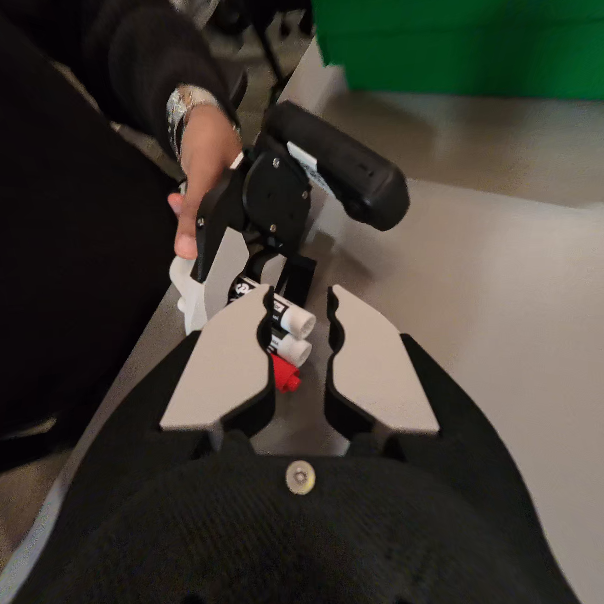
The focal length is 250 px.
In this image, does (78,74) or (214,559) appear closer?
(214,559)

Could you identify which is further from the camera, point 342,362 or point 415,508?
point 342,362

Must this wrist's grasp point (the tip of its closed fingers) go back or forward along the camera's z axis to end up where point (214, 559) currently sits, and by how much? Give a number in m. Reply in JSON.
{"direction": "back", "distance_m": 0.105}

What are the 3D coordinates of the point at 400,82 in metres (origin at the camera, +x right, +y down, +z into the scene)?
(0.092, -0.205, 0.237)

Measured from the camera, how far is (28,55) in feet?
0.692

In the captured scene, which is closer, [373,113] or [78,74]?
[373,113]

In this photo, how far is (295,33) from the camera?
122.2 centimetres

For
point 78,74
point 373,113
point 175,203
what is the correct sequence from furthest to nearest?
point 78,74, point 373,113, point 175,203

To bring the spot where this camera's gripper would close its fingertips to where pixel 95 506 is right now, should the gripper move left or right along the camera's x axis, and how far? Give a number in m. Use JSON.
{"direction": "left", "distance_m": 0.040}

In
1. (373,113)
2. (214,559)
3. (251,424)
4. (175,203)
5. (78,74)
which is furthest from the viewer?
(78,74)

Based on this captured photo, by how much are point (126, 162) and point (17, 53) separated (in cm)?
9.6

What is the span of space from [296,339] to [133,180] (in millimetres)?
271

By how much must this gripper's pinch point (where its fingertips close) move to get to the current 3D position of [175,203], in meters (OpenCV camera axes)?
(-0.093, -0.066, 0.041)

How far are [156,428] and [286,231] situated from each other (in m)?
0.163

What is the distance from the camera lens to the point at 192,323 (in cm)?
17.5

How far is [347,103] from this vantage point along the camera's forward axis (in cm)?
26.9

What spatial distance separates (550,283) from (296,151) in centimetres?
18.3

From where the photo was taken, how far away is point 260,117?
4.194ft

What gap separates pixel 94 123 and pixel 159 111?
0.099 metres

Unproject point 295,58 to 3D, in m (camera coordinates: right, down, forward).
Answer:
(-0.033, -1.203, 1.255)

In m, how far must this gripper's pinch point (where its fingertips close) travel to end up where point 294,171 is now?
0.094

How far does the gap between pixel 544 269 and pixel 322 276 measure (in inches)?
5.94

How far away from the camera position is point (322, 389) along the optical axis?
192 millimetres

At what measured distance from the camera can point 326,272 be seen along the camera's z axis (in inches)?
8.69

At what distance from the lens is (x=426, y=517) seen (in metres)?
0.045

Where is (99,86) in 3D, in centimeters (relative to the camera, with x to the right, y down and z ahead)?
(-21.9, -23.3, 27.4)

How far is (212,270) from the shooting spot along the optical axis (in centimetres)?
16.3
